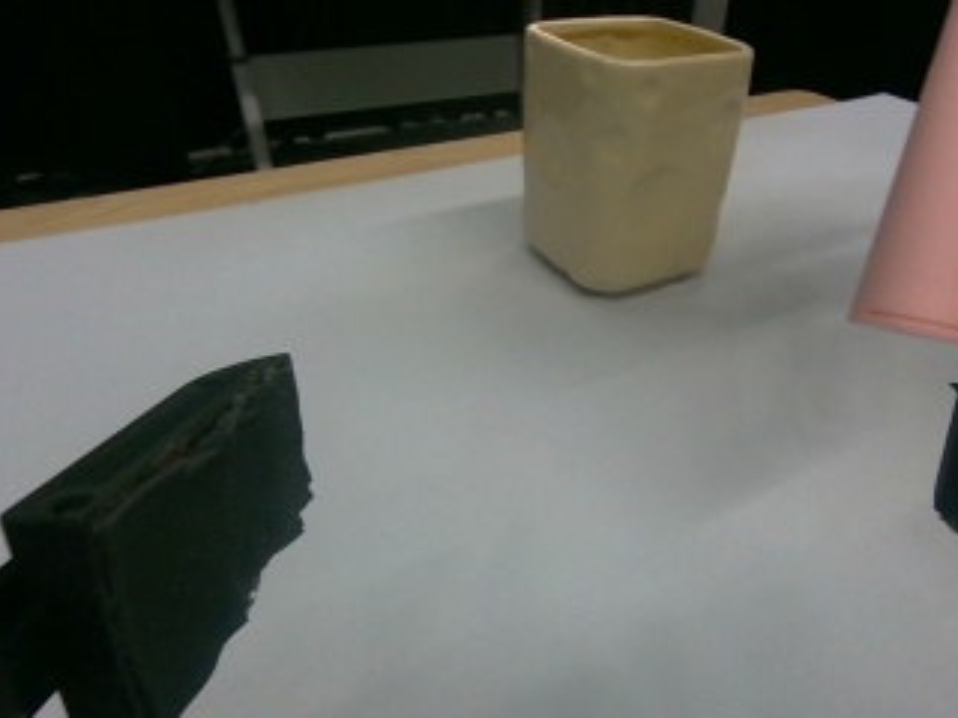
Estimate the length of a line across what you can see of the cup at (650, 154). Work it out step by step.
Physical size ≈ 9.7 cm
Opposite edges: (525, 154), (731, 154)
Size in the image = 731 - 525 = 206 px
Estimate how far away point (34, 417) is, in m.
0.238
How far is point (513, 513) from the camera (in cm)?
21.6
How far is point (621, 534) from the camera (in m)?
0.211
